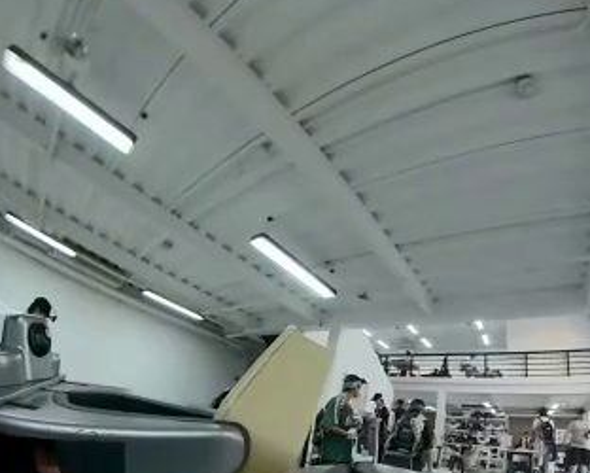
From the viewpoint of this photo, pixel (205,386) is 588 centimetres away.
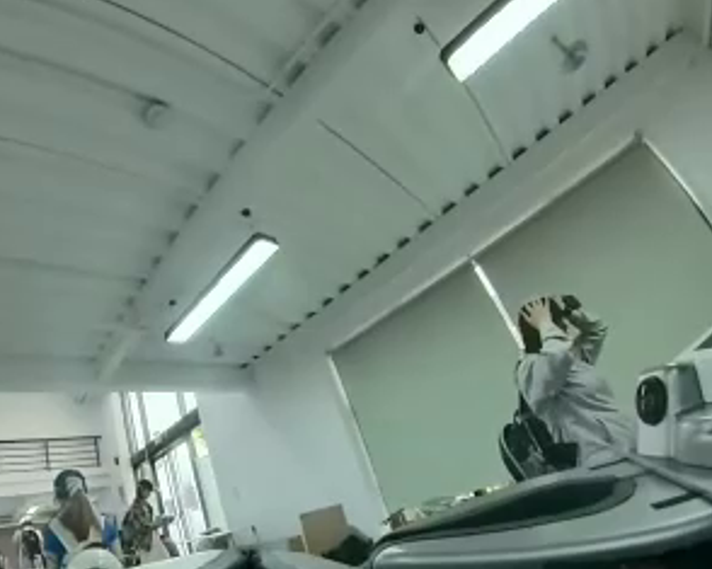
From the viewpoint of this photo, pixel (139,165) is 208 centimetres away.
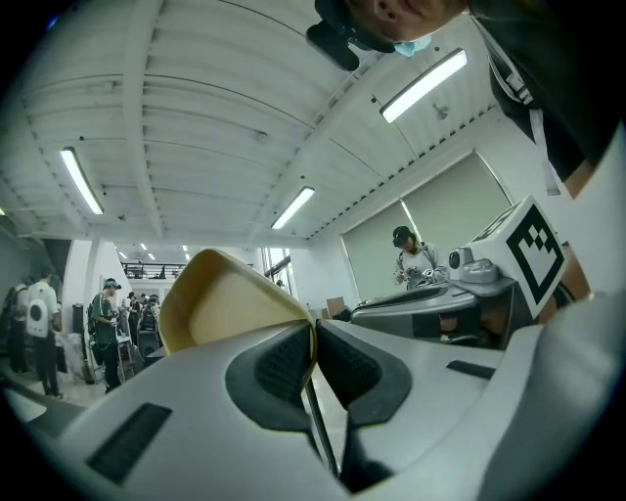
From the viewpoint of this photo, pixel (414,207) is 323 centimetres away.
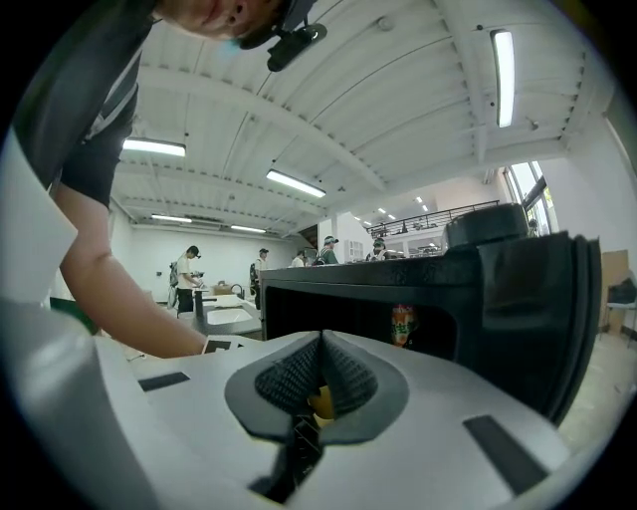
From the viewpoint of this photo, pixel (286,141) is 231 centimetres away.
